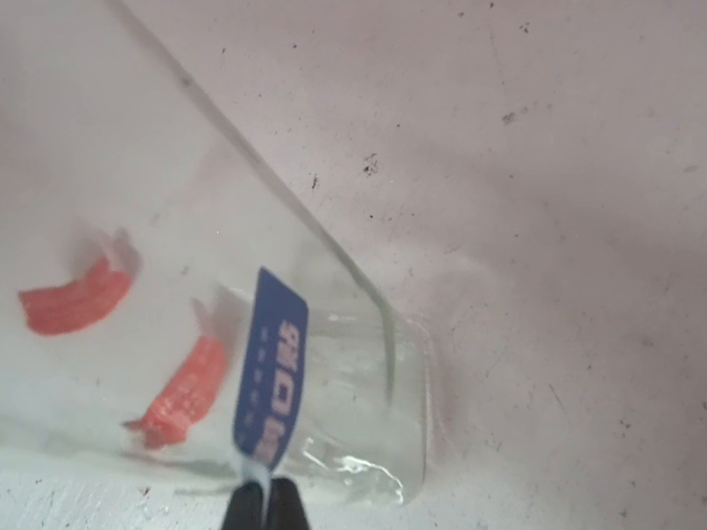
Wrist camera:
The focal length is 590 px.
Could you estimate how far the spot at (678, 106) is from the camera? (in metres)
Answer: Approximately 0.212 metres.
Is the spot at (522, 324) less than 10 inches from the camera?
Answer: Yes.
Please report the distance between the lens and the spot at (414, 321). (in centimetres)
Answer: Approximately 22.0 centimetres.
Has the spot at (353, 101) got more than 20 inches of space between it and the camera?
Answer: No.
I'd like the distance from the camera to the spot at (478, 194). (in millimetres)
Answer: Around 222 millimetres.
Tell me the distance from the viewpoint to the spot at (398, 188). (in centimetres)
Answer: It's roughly 23.1 centimetres from the lens.
